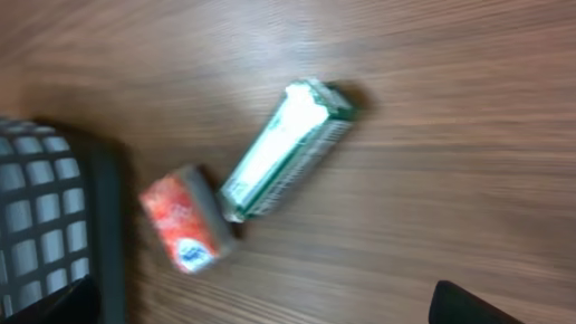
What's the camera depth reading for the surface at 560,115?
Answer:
0.169 meters
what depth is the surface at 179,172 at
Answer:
0.267 meters
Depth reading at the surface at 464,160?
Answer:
0.192 meters
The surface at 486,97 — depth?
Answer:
0.183 meters
